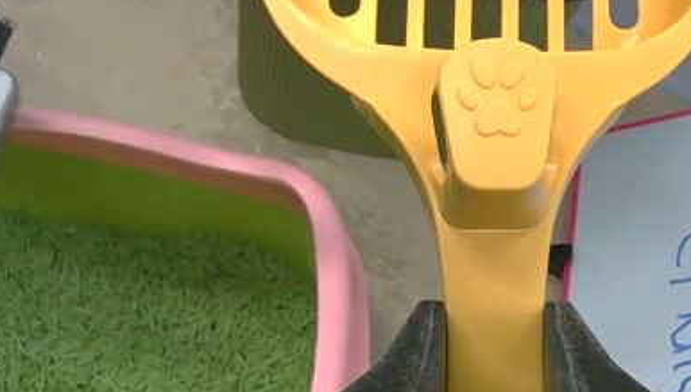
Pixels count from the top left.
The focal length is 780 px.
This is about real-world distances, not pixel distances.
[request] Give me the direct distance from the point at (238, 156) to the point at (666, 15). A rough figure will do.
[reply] 269 mm
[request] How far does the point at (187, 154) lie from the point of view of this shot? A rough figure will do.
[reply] Roughly 405 mm.
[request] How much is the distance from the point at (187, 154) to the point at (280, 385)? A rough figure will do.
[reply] Around 148 mm.
